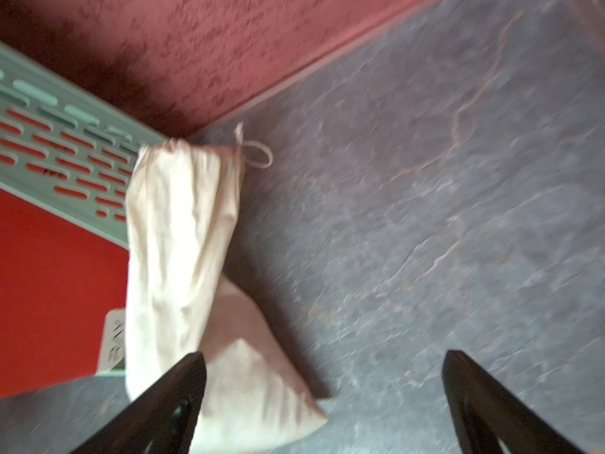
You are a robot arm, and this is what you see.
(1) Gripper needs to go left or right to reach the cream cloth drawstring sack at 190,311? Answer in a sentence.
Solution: Horizontally, the cream cloth drawstring sack at 190,311 is offset from the gripper to the left.
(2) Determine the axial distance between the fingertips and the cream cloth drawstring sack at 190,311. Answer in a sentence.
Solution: Depth-wise, along the approach, the cream cloth drawstring sack at 190,311 lies in front of the fingers by 9.7 centimetres.
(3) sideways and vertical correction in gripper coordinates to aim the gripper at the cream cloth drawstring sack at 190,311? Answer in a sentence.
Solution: The alignment correction needed for the cream cloth drawstring sack at 190,311 in the gripper's frame is 11.1 centimetres left and 7.1 centimetres down.
